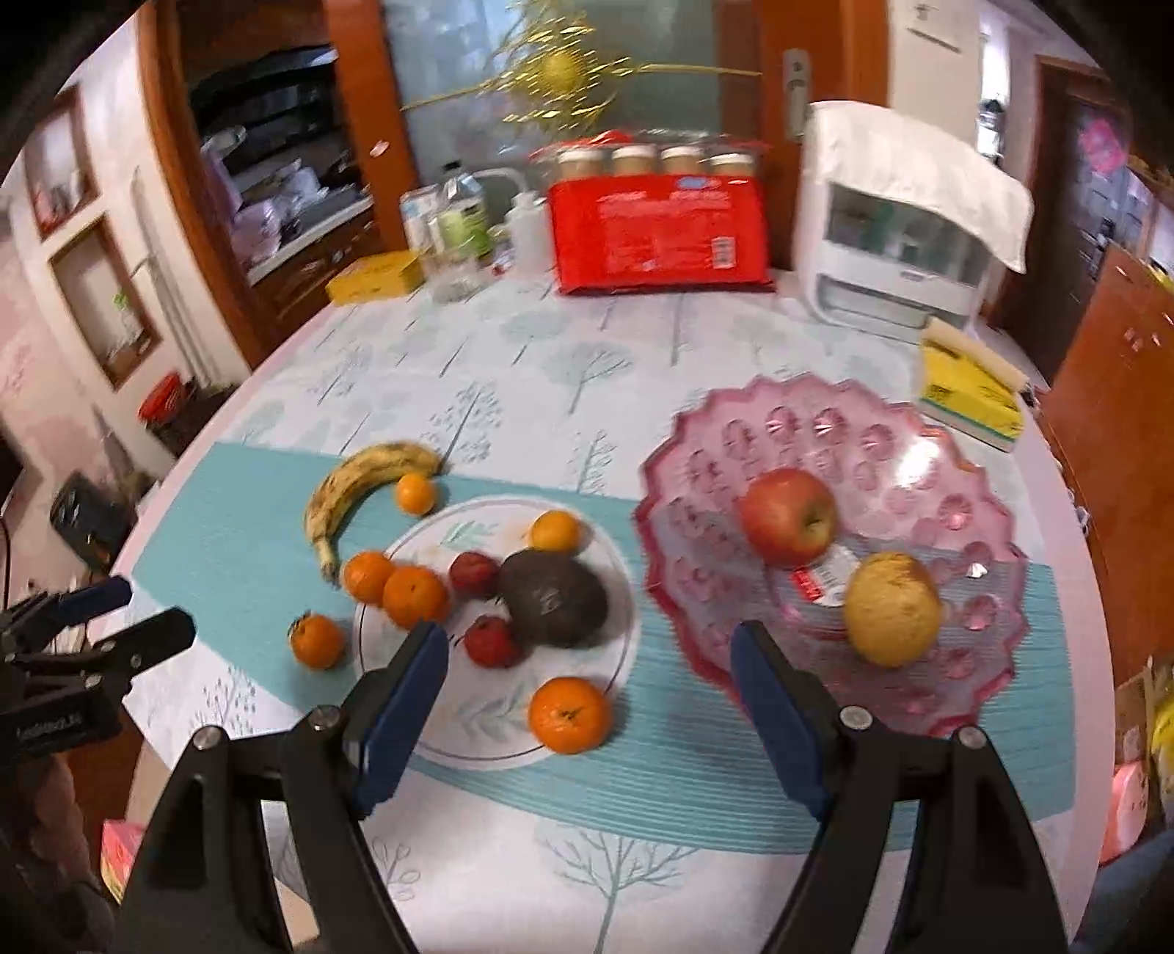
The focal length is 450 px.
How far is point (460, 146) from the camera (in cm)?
57.4
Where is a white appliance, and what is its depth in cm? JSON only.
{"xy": [902, 220], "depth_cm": 34.3}
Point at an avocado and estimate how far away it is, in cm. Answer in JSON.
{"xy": [556, 601], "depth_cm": 24.1}
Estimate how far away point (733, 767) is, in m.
0.215
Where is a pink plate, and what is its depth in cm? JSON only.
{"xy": [902, 485], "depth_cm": 28.7}
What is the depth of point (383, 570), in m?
0.284
